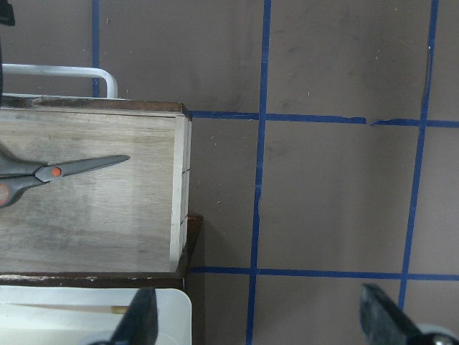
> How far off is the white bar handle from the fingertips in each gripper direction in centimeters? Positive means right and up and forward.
(-23.6, +14.4, +18.7)
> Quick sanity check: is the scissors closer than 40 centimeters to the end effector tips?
yes
